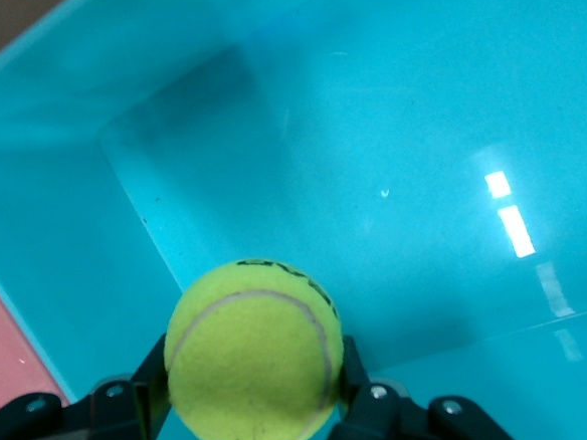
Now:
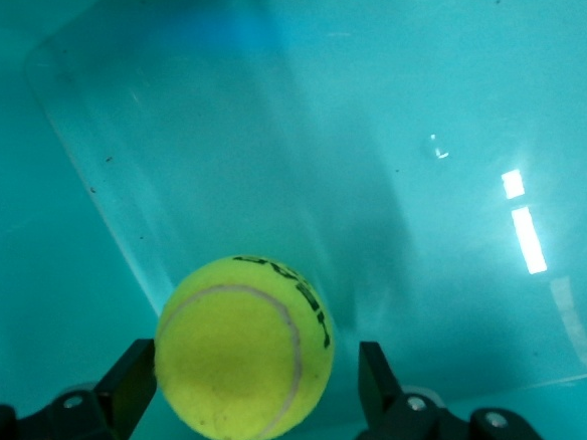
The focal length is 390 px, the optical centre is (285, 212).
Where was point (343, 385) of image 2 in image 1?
hidden
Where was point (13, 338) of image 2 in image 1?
[110, 324]
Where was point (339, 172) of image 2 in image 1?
[319, 207]
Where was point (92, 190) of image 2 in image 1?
[145, 221]
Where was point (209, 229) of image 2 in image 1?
[230, 247]
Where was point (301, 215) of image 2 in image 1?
[295, 236]
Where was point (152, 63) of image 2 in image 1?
[189, 135]
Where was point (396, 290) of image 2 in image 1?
[362, 286]
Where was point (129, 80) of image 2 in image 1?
[173, 146]
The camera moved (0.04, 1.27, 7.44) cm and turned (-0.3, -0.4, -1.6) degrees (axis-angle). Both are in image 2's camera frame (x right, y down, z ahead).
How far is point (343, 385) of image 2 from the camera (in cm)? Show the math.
Match in image 1: hidden, so can't triangulate
Depth by eye ≈ 18.5 cm
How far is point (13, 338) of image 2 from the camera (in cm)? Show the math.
Match in image 1: (110, 324)
Lens distortion: small
Without the rotation = (110, 324) rotated by (0.3, 0.4, 1.6) degrees = (110, 317)
Disparity in x = 110 - 13 = 97 px
Pixels from centre = 110 - 285 = -175 px
Depth = (focal length · move right - pixels from centre · move ahead) / disparity = (390 · 0.04 - (-175) · 7.44) / 97 = (15.6 - (-1302)) / 97 = 1317.6 / 97 = 13.6 cm
